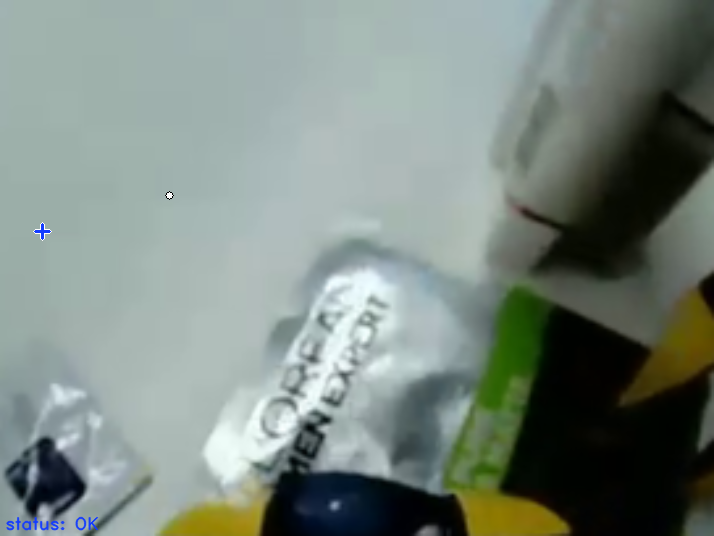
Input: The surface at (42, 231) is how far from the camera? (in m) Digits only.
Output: 0.157
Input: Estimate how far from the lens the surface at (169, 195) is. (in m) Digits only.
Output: 0.171
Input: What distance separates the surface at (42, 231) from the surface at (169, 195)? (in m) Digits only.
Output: 0.054
